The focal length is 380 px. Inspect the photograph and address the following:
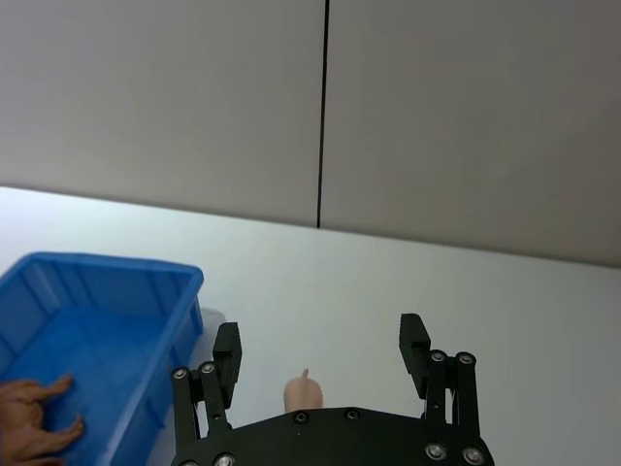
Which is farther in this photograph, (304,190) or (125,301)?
(304,190)

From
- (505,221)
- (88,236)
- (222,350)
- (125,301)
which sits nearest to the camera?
(222,350)

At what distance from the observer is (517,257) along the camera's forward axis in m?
0.478

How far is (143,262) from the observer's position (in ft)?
1.173

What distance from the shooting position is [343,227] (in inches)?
20.49

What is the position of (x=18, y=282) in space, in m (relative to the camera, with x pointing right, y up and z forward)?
(-0.265, -0.045, 0.347)

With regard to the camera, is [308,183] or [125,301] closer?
[125,301]

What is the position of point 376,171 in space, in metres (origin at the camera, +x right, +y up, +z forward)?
(0.082, 0.075, 0.460)

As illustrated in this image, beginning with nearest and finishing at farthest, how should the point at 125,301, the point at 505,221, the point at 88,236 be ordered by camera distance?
the point at 125,301 < the point at 505,221 < the point at 88,236

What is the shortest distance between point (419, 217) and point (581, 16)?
249 mm

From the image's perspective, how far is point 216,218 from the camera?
53.3 cm

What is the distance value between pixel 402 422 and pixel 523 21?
37.5 cm

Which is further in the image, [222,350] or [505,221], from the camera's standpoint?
[505,221]

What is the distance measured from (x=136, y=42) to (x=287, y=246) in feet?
0.956

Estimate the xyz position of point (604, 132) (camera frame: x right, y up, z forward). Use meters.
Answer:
(0.296, 0.101, 0.378)

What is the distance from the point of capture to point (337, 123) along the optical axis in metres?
0.435

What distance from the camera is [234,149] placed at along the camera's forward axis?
48.0 centimetres

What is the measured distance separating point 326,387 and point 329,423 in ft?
0.798

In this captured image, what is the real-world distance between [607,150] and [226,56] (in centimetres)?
41.1

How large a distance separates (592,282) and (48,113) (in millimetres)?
713

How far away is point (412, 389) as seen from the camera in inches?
13.35

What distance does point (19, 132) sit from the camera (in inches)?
20.73

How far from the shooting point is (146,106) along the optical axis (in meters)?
0.467
